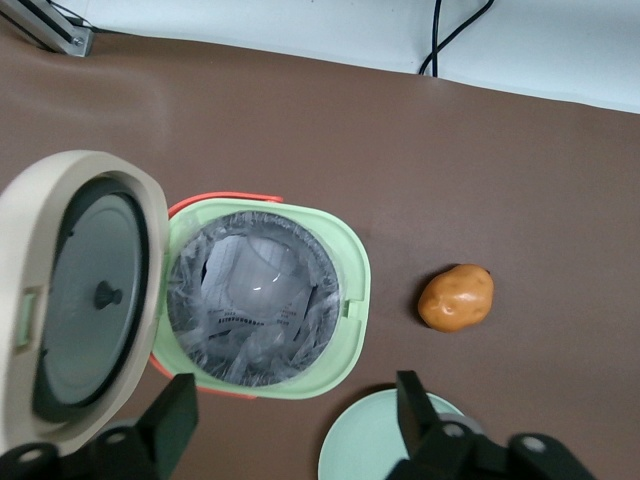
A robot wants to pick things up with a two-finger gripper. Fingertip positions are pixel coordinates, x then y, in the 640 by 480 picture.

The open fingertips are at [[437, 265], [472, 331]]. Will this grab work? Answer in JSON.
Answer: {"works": true}

